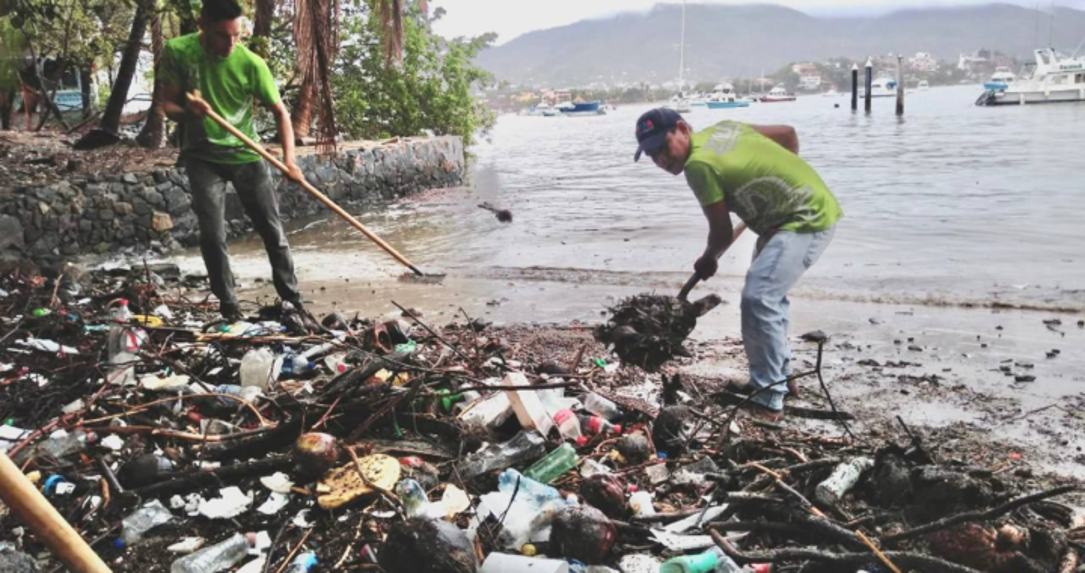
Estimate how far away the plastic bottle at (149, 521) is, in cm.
242.0
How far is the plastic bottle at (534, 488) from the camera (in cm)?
253.5
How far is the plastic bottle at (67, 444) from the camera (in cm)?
283.0
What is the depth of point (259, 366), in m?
3.602
